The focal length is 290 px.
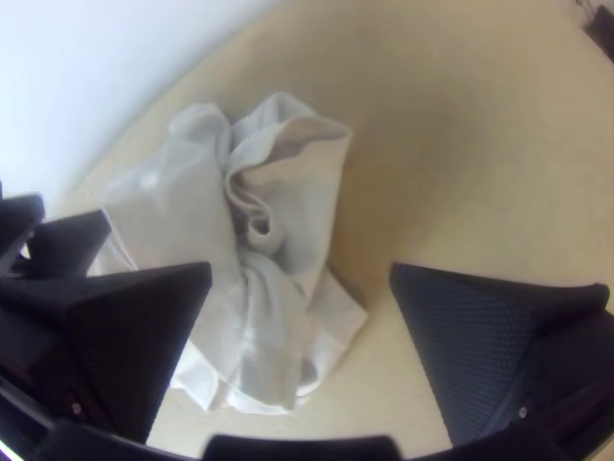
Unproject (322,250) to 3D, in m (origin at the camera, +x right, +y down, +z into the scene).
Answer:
(0.010, 0.012, 0.177)

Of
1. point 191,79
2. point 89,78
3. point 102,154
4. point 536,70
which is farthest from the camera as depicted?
point 102,154

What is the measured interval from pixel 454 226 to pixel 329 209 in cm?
8.7

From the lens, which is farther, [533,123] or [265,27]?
[265,27]

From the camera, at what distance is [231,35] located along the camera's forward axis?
477 mm

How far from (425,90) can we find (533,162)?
104 mm

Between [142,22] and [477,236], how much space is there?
1.967 ft

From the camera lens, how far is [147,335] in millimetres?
67

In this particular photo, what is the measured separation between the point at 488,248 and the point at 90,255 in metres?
0.24

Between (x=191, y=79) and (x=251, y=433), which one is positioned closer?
(x=251, y=433)

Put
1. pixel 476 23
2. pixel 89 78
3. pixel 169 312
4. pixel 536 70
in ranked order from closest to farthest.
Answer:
pixel 169 312, pixel 536 70, pixel 476 23, pixel 89 78

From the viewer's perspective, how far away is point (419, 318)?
3.42 inches

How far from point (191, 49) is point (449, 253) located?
1.912 feet

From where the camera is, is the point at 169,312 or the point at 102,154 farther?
the point at 102,154

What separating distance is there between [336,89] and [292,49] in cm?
8.6

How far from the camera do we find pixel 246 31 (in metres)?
0.31

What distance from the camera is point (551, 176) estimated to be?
152mm

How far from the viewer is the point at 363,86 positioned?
22.7 centimetres

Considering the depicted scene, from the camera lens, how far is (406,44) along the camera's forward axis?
21.4 centimetres

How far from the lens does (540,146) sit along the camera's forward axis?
6.20 inches

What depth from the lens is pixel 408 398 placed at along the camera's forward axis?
174 millimetres

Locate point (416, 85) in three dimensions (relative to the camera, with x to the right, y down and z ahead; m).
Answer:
(0.091, -0.116, 0.206)

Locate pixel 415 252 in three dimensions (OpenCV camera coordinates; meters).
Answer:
(0.074, 0.016, 0.191)
